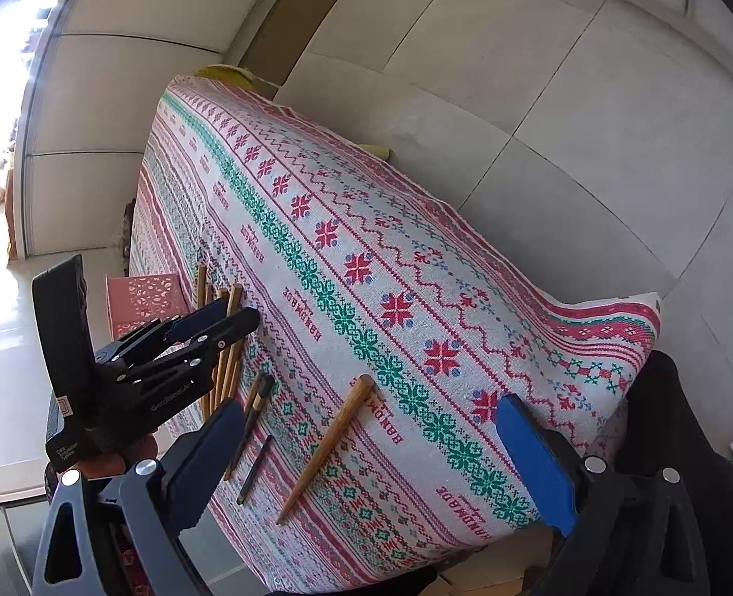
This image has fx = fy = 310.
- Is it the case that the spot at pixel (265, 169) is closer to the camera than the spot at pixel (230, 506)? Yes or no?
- yes
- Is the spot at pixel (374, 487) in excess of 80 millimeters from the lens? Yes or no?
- yes
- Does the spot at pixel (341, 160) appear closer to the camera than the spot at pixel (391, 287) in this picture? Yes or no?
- no
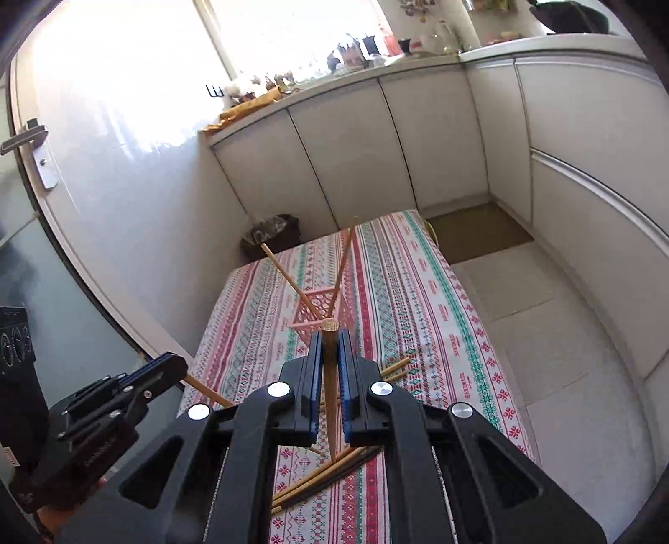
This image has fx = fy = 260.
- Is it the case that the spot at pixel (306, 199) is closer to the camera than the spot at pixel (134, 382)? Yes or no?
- no
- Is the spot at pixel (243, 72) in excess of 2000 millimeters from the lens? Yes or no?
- no
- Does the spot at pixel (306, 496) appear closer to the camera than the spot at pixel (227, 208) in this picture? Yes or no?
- yes
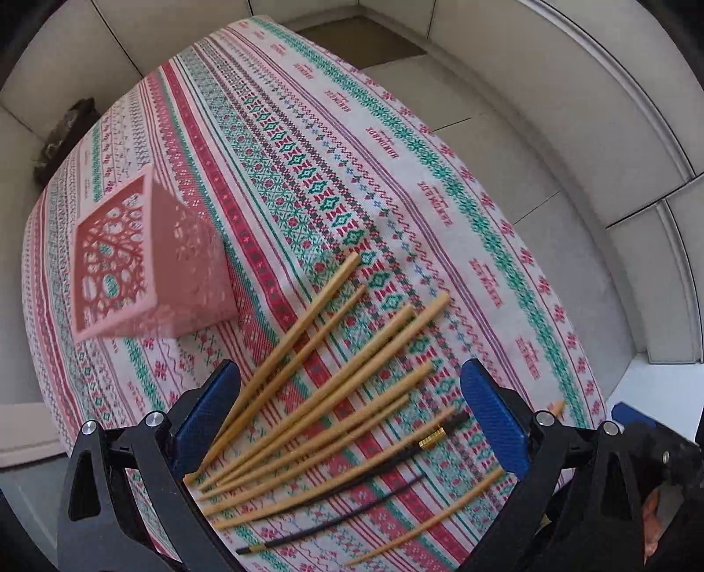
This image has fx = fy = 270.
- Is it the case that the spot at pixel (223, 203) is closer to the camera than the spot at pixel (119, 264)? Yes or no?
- no
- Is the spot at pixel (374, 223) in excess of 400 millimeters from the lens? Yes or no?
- no
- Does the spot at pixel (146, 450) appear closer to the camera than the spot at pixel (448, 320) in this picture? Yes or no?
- yes
